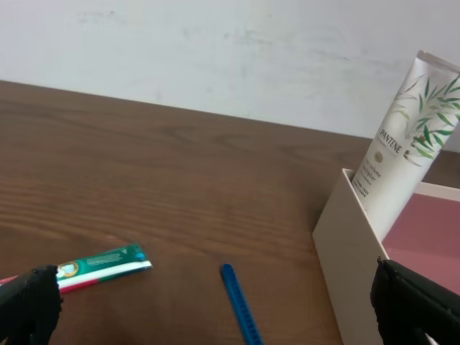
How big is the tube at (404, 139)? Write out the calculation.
Physical size ≈ 12.7 cm
Edges: (362, 205), (453, 64)
Size in pixels = √((453 − 362)² + (205 − 64)²) = 168 px
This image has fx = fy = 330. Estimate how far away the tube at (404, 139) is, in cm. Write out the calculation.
Depth = focal length × physical size ÷ size in pixels = 330 × 12.7 ÷ 168 = 24.9 cm
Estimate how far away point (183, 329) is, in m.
0.25
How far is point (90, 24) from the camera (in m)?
0.53
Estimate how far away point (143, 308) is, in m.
0.26
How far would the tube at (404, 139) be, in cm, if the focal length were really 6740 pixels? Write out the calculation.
Depth = focal length × physical size ÷ size in pixels = 6740 × 12.7 ÷ 168 = 509.5 cm
